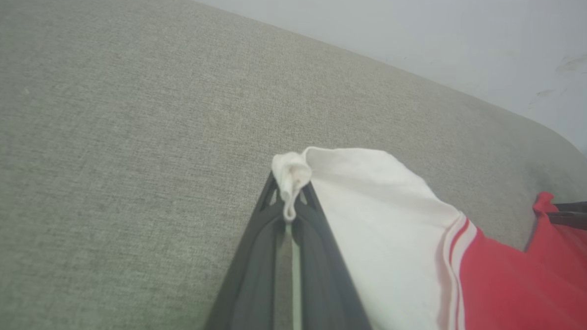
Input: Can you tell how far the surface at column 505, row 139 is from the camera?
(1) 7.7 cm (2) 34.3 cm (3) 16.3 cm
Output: 2
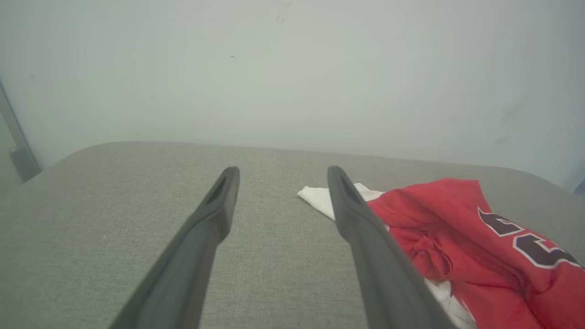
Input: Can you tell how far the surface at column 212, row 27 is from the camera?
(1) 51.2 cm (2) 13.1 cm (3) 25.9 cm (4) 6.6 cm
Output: 1
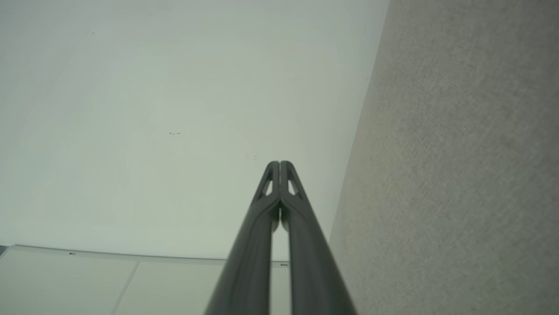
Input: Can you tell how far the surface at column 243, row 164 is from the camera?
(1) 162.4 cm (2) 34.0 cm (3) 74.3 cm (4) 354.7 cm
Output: 3
